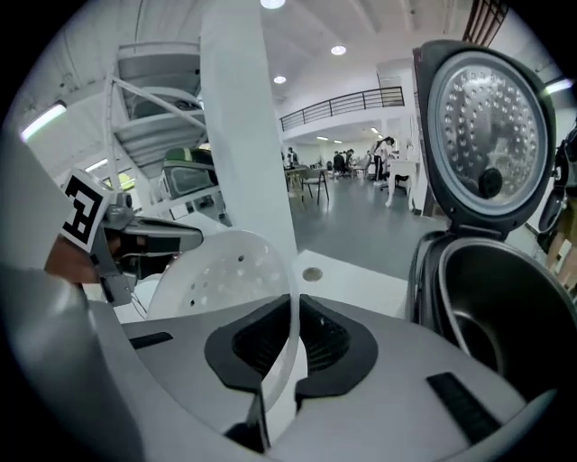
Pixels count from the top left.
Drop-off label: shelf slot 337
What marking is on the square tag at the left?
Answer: It has a black and white blocky pattern, like a fiducial marker.
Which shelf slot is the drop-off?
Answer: The drop-off is shelf slot 337.
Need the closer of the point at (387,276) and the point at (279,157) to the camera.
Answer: the point at (387,276)
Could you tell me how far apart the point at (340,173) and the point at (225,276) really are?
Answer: 563.6 centimetres
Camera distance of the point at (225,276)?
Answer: 16.2 centimetres
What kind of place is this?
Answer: A large white indoor workspace
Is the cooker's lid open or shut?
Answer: The cooker's lid is open.
